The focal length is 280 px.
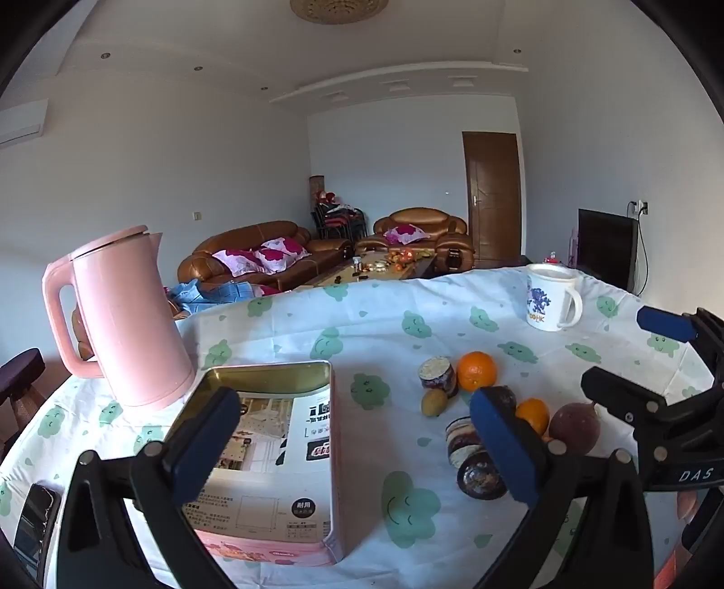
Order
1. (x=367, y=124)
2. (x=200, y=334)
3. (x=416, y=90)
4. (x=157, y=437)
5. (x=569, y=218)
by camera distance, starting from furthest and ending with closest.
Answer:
(x=367, y=124)
(x=416, y=90)
(x=569, y=218)
(x=200, y=334)
(x=157, y=437)

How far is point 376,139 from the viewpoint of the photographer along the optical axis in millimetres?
3843

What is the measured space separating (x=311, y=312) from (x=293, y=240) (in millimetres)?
3014

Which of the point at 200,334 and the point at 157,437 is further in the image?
the point at 200,334

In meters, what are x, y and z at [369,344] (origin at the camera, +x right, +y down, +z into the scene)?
(0.022, 0.050, 0.398)

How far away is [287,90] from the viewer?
296.8cm

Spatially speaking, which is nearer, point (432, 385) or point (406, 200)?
point (432, 385)

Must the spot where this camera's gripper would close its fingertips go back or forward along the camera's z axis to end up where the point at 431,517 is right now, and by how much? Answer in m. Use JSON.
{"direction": "forward", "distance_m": 0.023}

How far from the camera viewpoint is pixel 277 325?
42.7 centimetres

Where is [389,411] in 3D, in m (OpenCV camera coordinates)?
(0.036, 0.105, 0.272)

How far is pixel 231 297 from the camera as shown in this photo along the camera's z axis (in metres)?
1.465

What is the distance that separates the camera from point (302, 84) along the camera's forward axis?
2886mm

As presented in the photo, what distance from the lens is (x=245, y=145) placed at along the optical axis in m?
2.921

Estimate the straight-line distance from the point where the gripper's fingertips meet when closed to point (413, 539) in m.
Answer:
0.129

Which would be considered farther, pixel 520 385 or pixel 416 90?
pixel 416 90

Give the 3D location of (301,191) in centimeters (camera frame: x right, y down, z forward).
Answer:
(-85.9, -191.8, 415.6)

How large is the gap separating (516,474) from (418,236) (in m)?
3.559

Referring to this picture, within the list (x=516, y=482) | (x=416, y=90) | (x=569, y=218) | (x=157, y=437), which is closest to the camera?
(x=516, y=482)

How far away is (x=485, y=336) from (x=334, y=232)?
3.868 metres

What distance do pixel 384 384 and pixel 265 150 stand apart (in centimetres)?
397.8

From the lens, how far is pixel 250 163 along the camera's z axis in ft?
10.029

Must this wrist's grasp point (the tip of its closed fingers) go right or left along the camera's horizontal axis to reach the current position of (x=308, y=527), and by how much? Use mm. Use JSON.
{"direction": "left", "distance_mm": 33}

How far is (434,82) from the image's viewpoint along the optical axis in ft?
9.350

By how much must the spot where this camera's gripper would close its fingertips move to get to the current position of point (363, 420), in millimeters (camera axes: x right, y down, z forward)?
(9, 76, 134)

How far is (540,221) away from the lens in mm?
2956

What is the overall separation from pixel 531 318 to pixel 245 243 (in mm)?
2900

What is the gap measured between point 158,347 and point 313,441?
229 millimetres
